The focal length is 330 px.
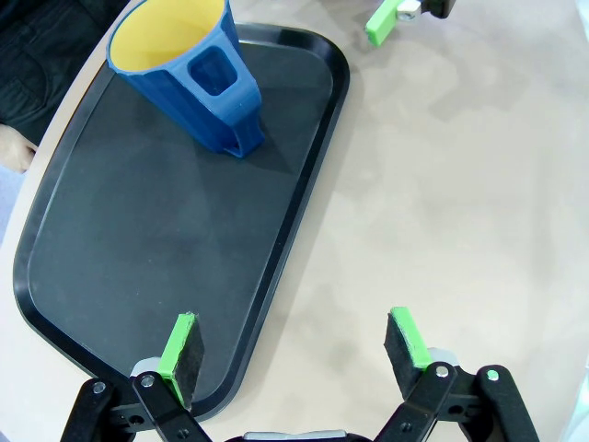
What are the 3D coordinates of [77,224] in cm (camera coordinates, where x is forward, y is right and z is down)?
(26.8, -20.2, -0.2)

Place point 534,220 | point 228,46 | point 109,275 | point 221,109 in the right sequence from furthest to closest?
point 109,275, point 534,220, point 221,109, point 228,46

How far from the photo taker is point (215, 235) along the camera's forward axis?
24.7 centimetres

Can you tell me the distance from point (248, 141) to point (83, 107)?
210 mm

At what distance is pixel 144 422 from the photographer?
88 mm

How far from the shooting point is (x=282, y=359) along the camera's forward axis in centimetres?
22.5

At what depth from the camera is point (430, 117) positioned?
0.251 metres

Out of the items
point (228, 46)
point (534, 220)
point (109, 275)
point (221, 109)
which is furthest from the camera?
point (109, 275)

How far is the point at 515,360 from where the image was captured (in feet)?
0.660

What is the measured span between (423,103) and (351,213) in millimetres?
117

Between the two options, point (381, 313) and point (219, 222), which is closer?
point (381, 313)

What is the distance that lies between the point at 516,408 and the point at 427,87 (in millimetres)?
260

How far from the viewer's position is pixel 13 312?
0.262 meters

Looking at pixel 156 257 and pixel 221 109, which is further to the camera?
pixel 156 257

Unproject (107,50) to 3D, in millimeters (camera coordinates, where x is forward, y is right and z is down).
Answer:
(158, -111, -106)

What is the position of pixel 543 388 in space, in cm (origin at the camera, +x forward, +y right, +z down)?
(19.1, 20.2, 13.1)

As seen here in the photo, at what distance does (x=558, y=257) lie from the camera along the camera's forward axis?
213mm

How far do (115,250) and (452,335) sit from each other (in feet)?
0.905

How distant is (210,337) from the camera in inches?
9.08

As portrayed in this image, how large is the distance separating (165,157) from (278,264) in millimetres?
139

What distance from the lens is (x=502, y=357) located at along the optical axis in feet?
0.668

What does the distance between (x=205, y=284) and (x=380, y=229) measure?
0.135 meters

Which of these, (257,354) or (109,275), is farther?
(109,275)
